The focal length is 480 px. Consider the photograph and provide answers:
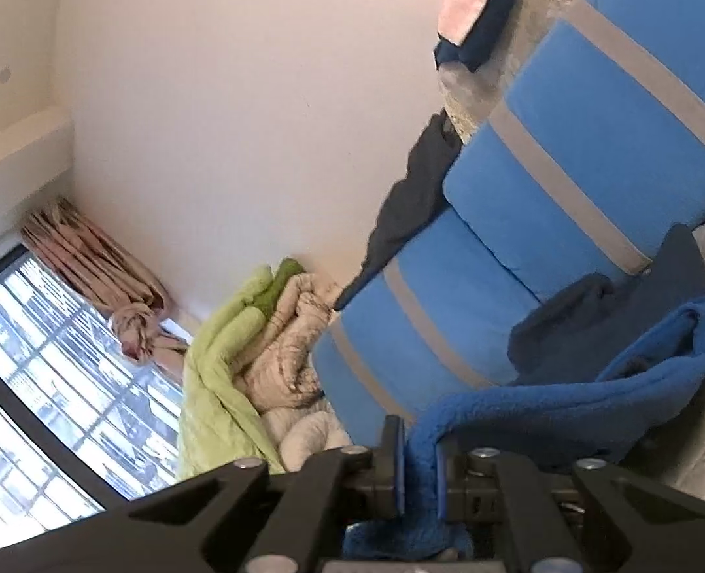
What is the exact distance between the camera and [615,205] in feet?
1.96

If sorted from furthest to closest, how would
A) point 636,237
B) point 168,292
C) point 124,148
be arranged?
point 168,292, point 124,148, point 636,237

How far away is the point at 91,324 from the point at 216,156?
1327mm

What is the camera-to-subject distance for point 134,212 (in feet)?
6.04

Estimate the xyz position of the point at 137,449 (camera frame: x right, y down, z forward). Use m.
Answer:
(-1.006, 0.723, 1.988)

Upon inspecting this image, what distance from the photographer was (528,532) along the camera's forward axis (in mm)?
59

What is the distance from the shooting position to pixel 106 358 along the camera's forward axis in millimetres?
2178

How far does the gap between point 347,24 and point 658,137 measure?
792mm

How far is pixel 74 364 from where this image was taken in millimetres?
2089

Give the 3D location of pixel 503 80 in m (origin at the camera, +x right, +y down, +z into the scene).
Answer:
(0.249, -0.357, 0.752)

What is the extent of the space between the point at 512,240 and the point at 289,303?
805mm

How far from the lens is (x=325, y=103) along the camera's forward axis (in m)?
1.20

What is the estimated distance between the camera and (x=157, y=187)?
168.7cm

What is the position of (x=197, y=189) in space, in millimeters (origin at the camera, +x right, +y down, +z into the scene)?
(-538, -334, 1596)

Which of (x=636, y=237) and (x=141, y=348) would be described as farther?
(x=141, y=348)

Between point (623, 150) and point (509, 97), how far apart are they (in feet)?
0.66

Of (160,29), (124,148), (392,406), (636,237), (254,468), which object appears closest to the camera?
(254,468)

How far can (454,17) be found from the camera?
707mm

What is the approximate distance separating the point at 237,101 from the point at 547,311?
1.07m

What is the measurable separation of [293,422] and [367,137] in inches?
29.23

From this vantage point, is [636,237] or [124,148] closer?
[636,237]

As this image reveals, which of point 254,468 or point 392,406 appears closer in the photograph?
point 254,468

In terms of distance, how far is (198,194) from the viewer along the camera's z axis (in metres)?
1.61
